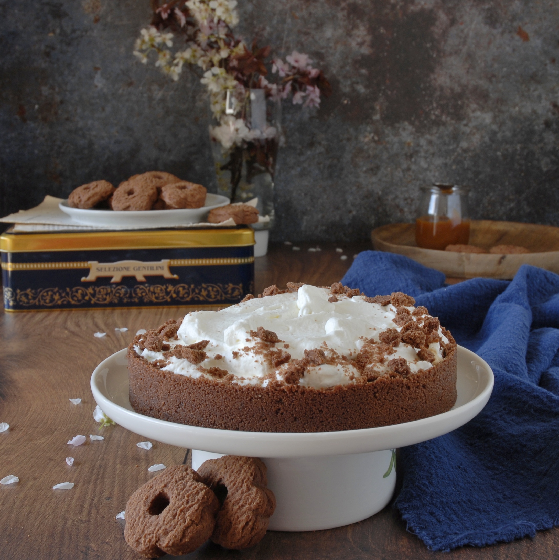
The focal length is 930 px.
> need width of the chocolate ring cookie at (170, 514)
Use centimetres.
5.5 centimetres
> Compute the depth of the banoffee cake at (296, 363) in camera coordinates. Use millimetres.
561 millimetres
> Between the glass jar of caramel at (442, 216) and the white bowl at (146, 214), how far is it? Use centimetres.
41.7 centimetres
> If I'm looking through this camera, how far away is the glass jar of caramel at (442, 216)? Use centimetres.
125.6 centimetres
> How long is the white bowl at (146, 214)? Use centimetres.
19.1 centimetres
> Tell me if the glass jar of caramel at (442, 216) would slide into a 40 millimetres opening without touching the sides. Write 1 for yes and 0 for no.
0
